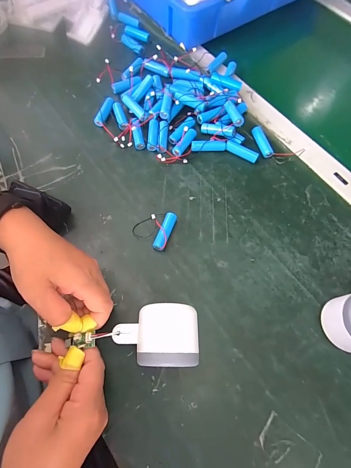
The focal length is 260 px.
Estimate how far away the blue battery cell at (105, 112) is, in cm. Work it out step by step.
Edges: (111, 97), (97, 126)
True size ≈ 4.9 cm
Size in the image = √((111 − 97)² + (126 − 97)²) = 32 px
Depth = focal length × true size ÷ size in the image = 260 × 4.9 ÷ 32 = 39.8 cm
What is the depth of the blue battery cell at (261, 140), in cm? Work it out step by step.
Edges: (254, 126), (270, 157)
True size ≈ 5.1 cm
Size in the image = √((270 − 254)² + (157 − 126)²) = 35 px
Depth = focal length × true size ÷ size in the image = 260 × 5.1 ÷ 35 = 37.9 cm
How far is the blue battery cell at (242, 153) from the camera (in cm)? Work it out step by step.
Edges: (226, 143), (257, 159)
True size ≈ 5.2 cm
Size in the image = √((257 − 226)² + (159 − 143)²) = 35 px
Depth = focal length × true size ÷ size in the image = 260 × 5.2 ÷ 35 = 38.6 cm
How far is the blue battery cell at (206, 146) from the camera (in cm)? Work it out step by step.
Edges: (191, 146), (226, 145)
True size ≈ 5.2 cm
Size in the image = √((226 − 191)² + (146 − 145)²) = 35 px
Depth = focal length × true size ÷ size in the image = 260 × 5.2 ÷ 35 = 38.6 cm
